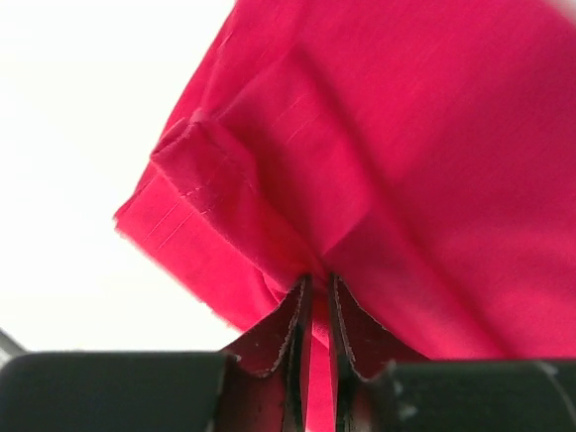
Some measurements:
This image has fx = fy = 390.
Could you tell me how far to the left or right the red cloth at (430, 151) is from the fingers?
Right: 3.6 centimetres.
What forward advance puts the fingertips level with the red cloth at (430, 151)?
2.0 centimetres.
